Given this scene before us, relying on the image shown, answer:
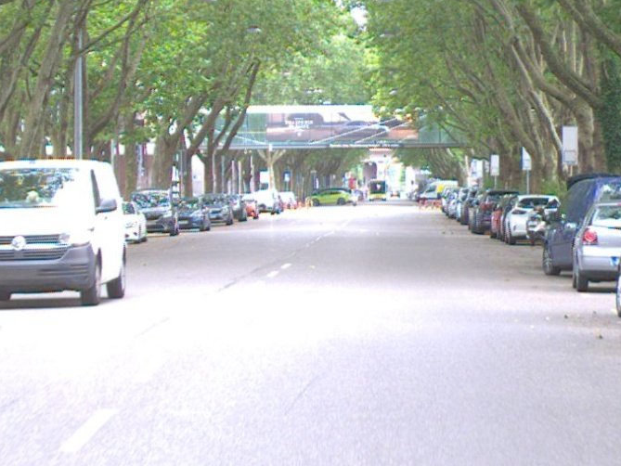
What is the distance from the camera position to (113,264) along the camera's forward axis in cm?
4173

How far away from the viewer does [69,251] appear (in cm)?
4171

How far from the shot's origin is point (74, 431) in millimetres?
19052

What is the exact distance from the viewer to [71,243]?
4165cm
